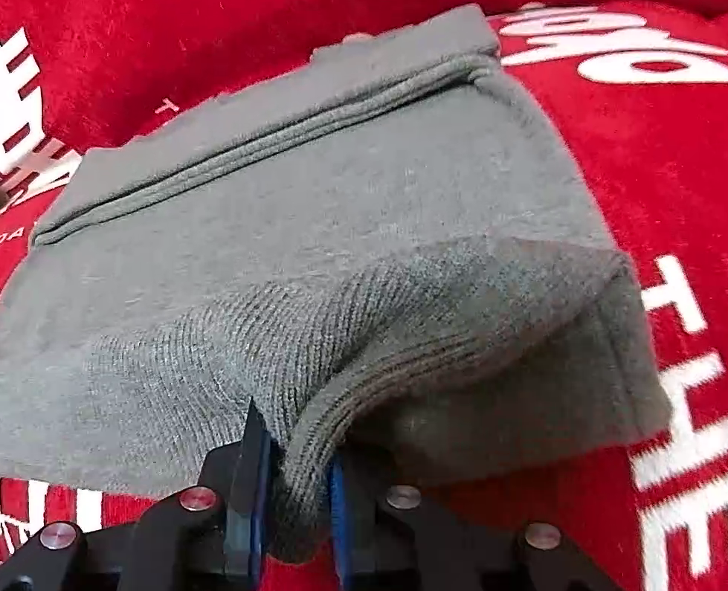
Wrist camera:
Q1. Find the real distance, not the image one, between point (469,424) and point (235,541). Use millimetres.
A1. 72

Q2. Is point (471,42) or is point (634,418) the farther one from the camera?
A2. point (471,42)

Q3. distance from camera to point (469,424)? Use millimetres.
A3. 121

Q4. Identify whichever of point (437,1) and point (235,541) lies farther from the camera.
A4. point (437,1)

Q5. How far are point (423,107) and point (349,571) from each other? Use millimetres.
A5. 236

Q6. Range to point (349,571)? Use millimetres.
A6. 66

